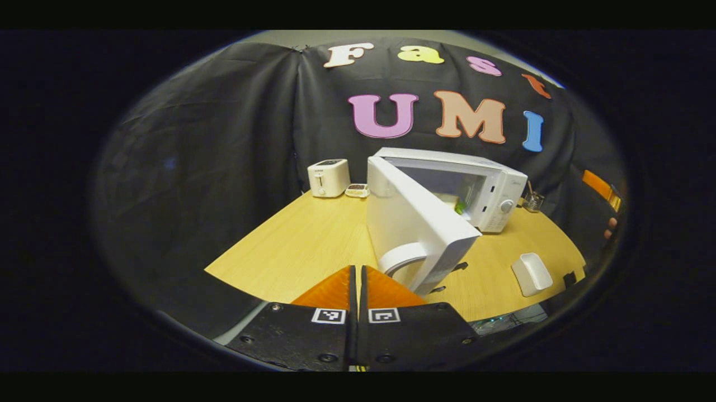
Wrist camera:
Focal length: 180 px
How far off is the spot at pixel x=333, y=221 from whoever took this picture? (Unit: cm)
54.8cm
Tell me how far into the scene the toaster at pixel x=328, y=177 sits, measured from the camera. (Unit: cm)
66.7cm
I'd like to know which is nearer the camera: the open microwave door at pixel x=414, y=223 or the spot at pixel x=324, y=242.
the open microwave door at pixel x=414, y=223
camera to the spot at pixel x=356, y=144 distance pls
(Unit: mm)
782mm
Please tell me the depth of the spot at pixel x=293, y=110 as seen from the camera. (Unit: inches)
28.9in
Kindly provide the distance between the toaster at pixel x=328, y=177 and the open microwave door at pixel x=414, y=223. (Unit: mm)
546mm
